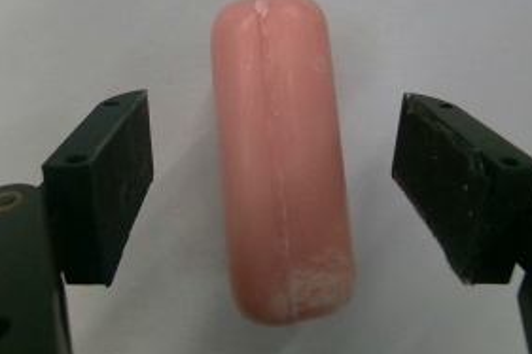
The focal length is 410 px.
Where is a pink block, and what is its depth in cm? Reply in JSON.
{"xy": [288, 230], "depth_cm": 9.1}
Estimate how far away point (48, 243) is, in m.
0.062
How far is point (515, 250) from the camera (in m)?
0.076
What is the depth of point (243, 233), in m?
0.094
